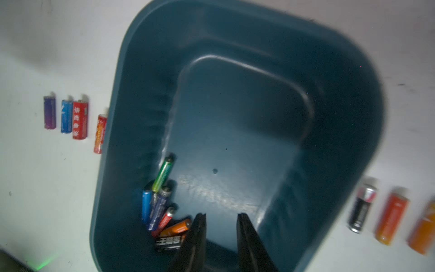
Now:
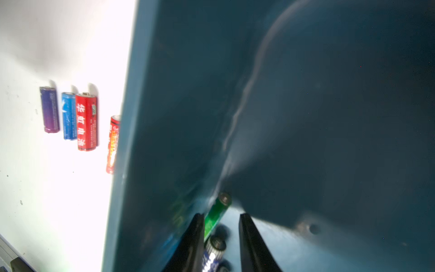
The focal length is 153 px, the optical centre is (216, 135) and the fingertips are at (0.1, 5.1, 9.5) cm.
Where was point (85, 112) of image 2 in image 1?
[80, 112]
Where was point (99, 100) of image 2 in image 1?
[90, 105]
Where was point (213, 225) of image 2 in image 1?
[163, 178]
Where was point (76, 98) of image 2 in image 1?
[74, 103]
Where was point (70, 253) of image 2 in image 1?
[56, 231]
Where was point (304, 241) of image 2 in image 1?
[211, 179]
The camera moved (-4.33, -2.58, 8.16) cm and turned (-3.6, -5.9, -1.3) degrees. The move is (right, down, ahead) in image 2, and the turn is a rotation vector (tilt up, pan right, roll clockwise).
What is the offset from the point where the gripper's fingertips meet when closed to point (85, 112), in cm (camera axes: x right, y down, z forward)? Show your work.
Same point in image 1: (80, 112)
Lens distortion: small
Without the rotation = (80, 112) rotated by (3.6, 5.9, 1.3) degrees = (105, 102)
Disparity in x = 105 - 85 = 20 px
Pixels from centre = 105 - 216 = -111 px
Depth = (focal length * move right - pixels from centre * move ahead) / disparity = (153 * (-4.33) - (-111) * 8.16) / 20 = (-662.49 - (-905.76)) / 20 = 243.27 / 20 = 12.2 cm
Right of the camera = (x - centre x) * depth / focal length = (85 - 216) * 12.2 / 153 = -10.4 cm
Down from the camera = (y - centre y) * depth / focal length = (112 - 135) * 12.2 / 153 = -1.8 cm
From the fingertips = (right, down, depth) - fingertips = (-10.4, -1.8, 12.2) - (0.1, 5.1, 9.5) = (-10.5, -6.9, 2.7) cm
Is that point where the fingertips would close? no
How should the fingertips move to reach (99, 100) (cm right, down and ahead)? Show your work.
Same point in image 1: (90, 105)
Lens distortion: small, but non-square pixels can throw off triangulation
Depth by eye ~ 12.9 cm
Right of the camera ~ -9.9 cm
Down from the camera ~ -2.8 cm
From the fingertips = (right, down, depth) - fingertips = (-9.9, -2.8, 12.9) - (0.1, 5.1, 9.5) = (-10.0, -7.9, 3.4) cm
Is that point where the fingertips would close? no
